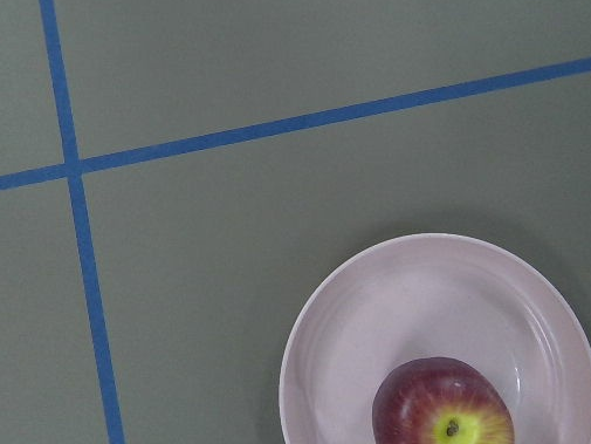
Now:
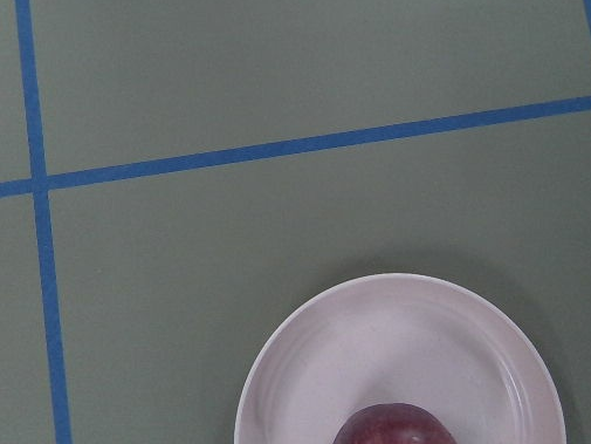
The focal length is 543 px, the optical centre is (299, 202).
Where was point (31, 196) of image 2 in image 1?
[65, 180]
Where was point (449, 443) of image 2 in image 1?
[489, 388]
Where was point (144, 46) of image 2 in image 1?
[166, 30]
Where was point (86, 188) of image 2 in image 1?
[118, 169]
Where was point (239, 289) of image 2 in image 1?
[272, 259]
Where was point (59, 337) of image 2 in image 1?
[101, 315]
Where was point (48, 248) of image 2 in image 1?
[85, 230]
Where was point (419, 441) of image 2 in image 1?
[461, 386]
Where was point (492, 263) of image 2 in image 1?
[515, 220]
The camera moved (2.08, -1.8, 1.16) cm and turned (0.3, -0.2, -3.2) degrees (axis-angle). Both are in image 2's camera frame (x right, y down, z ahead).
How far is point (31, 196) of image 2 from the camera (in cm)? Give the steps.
Same point in image 1: (65, 180)
Lens distortion: small
Corrected for the turn = (65, 180) rotated by (-0.3, 0.2, 3.2) degrees = (69, 170)
Shift in x = 69 - 31 = 38 px
Pixels from centre = 69 - 299 = -230 px
Depth = (focal length · move right - pixels from centre · move ahead) / shift = (543 · 2.08 - (-230) · 1.16) / 38 = (1129.44 - (-266.8)) / 38 = 1396.24 / 38 = 36.7 cm
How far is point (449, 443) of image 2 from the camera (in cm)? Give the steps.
Same point in image 1: (489, 388)
Lens distortion: small
Corrected for the turn = (489, 388) rotated by (-0.3, 0.2, 3.2) degrees = (481, 402)
Shift in y = 402 - 443 = -41 px
Pixels from centre = 402 - 202 = 200 px
Depth = (focal length · move down - pixels from centre · move ahead) / shift = (543 · (-1.8) - 200 · 1.16) / (-41) = (-977.4 - 232) / (-41) = -1209.4 / (-41) = 29.5 cm
